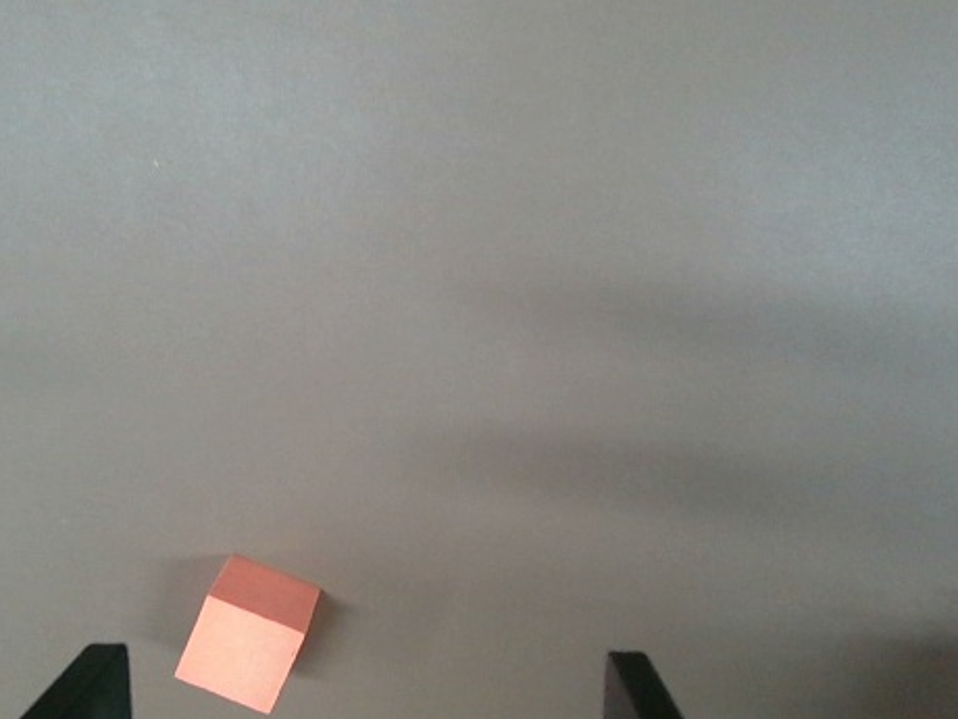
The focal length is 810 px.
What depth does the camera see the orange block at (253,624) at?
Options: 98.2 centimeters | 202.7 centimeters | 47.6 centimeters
47.6 centimeters
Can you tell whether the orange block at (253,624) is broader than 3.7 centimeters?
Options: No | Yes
Yes
